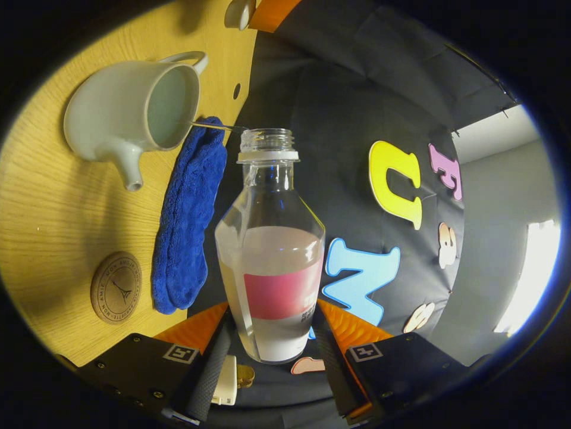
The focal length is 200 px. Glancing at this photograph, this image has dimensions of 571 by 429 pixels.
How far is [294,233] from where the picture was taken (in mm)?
83

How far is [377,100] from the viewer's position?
1.684ft

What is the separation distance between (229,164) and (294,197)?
1.441 ft

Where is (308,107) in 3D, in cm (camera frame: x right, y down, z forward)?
(8.1, -38.5, 51.9)

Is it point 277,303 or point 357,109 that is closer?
point 277,303

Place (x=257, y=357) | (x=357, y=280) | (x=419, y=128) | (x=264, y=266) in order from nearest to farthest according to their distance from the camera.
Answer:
(x=264, y=266), (x=257, y=357), (x=357, y=280), (x=419, y=128)

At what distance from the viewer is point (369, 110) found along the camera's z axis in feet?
1.742

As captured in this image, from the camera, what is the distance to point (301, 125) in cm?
53.9

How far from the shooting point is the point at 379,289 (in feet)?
1.686

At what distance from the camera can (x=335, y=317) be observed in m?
0.103

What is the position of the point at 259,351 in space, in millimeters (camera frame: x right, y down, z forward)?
(-17, 111, 103)

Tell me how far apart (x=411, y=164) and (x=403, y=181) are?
11.1 cm

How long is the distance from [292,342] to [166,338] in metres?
0.081

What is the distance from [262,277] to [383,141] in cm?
70.3

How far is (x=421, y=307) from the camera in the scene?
0.588 m

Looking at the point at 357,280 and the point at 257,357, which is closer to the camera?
the point at 257,357

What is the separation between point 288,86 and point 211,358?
0.685 m

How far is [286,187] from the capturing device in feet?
0.300

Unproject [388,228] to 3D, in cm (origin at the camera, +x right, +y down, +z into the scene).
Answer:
(32.4, 4.7, 54.0)

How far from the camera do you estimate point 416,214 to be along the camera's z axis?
592 mm

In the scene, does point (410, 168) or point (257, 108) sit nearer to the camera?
point (257, 108)

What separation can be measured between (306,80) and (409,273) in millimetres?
821

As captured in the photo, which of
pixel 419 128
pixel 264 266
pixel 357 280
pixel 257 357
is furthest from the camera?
pixel 419 128
